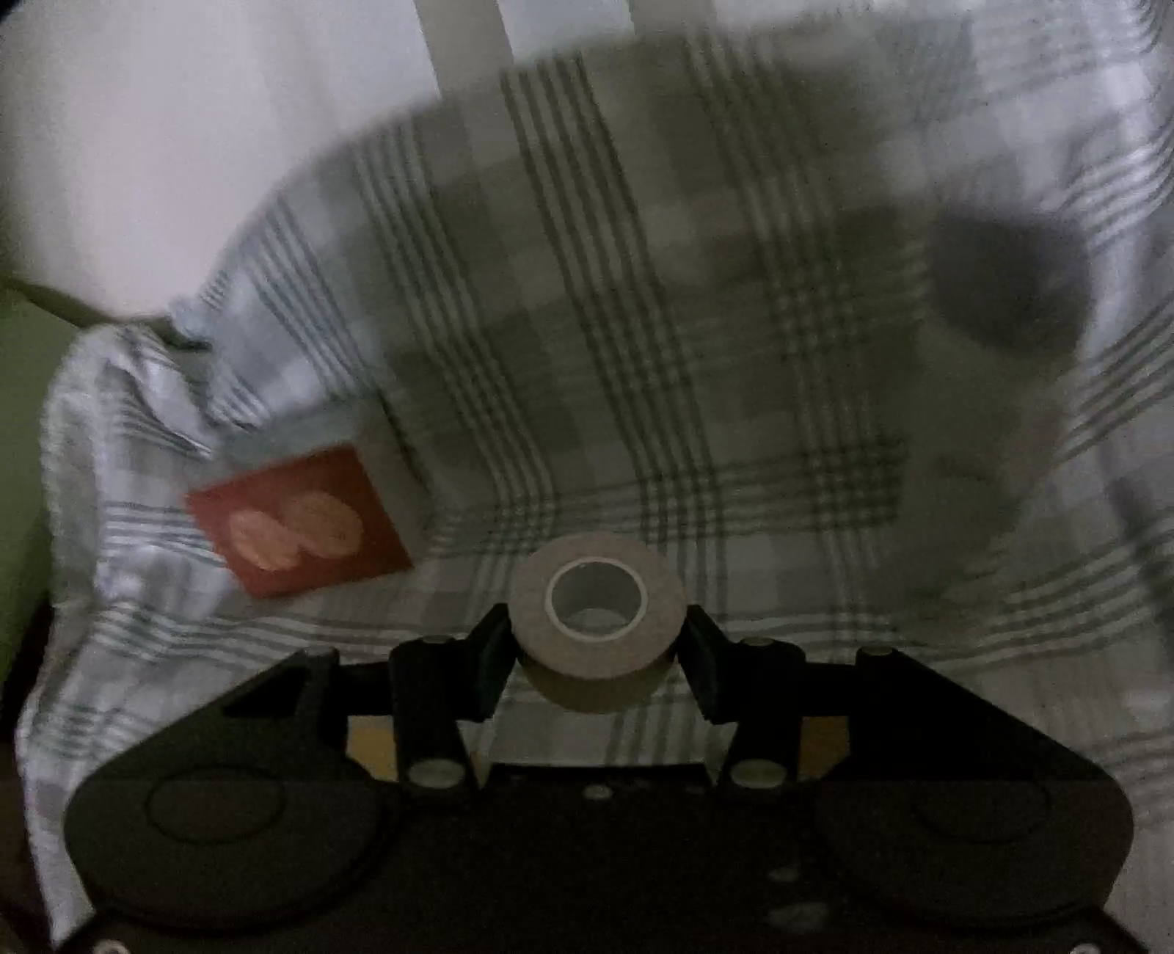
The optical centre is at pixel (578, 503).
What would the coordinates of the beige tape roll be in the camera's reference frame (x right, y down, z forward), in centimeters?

(-0.1, 2.9, 13.4)

